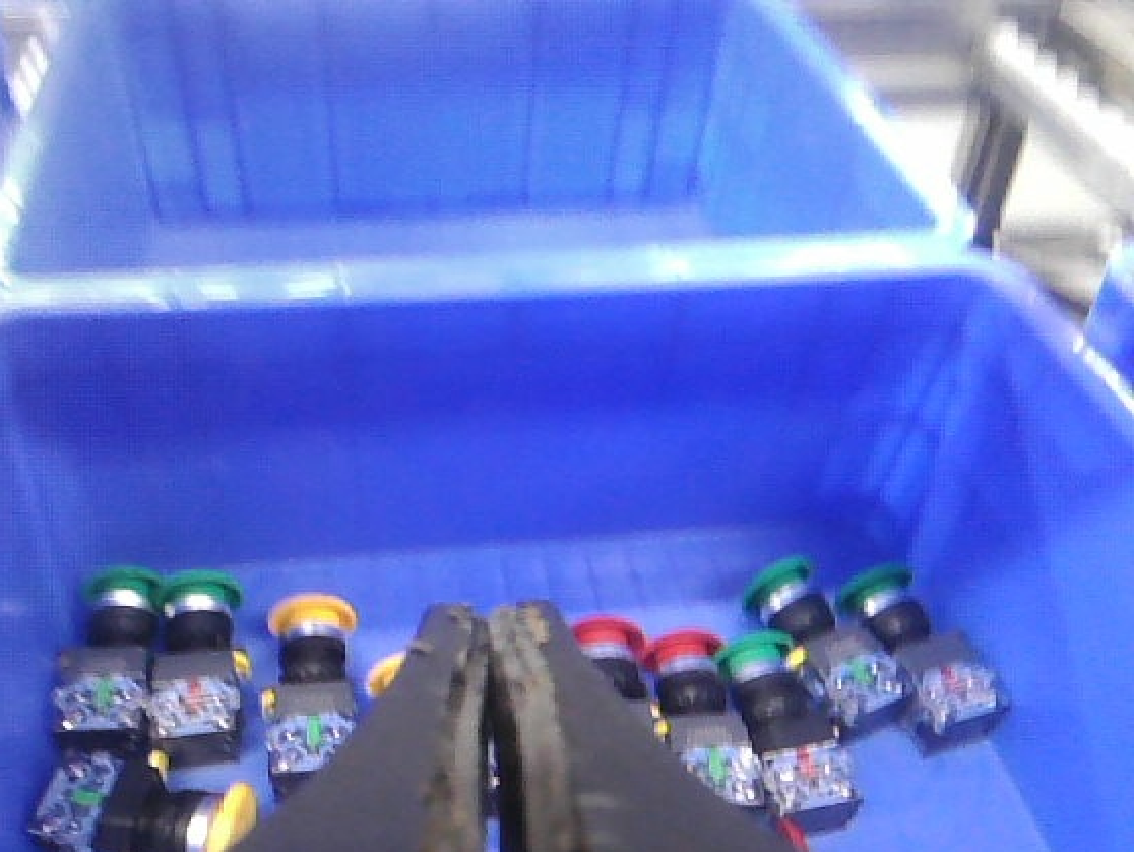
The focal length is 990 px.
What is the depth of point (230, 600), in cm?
44.7
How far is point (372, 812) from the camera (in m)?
0.073
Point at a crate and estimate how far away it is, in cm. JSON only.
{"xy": [202, 133], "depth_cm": 65.8}
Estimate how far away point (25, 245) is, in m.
0.424
